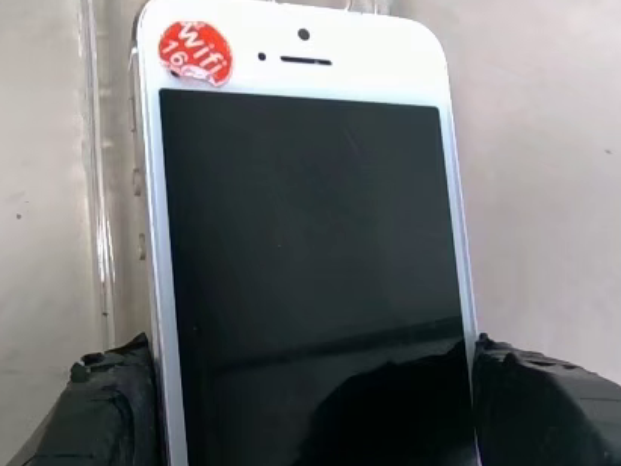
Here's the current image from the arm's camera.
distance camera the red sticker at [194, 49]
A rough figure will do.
0.09 metres
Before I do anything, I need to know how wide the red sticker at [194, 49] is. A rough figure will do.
0.01 metres
